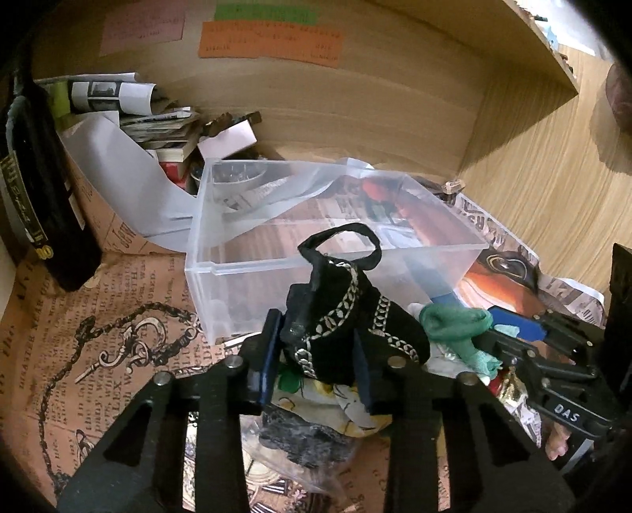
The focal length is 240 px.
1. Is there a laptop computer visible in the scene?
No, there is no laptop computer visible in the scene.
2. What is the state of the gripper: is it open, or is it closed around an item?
Closed around a black fabric item.
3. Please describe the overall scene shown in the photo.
A gripper is positioned over a cluttered wooden surface covered with brown printed paper, with a clear plastic container in the middle and a black fabric item with light chain-like trim in front of it. Several other pieces of fabric lie nearby, including a yellow patterned one and a green one. A dark bottle and a pile of papers are on the left, and coloured paper notes are attached to the wooden panel behind.
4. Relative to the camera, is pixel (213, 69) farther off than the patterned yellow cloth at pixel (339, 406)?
Yes
